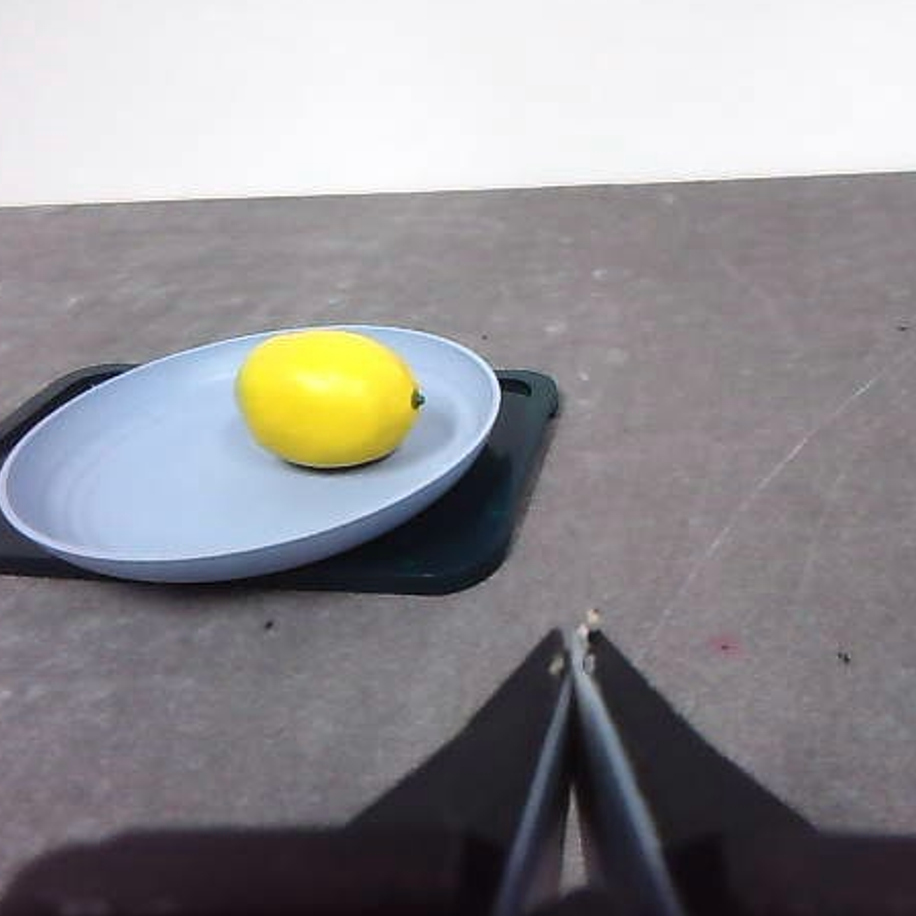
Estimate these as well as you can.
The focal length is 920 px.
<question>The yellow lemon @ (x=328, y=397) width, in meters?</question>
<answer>About 0.073 m.</answer>
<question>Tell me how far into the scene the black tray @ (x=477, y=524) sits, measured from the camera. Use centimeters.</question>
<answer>Somewhere near 36.1 cm.</answer>
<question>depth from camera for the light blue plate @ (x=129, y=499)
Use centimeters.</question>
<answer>It's about 38.3 cm away.</answer>
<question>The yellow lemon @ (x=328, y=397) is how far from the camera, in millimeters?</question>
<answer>Its depth is about 360 mm.</answer>
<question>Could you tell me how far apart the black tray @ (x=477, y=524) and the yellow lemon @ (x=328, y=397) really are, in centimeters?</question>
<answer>approx 7.6 cm</answer>
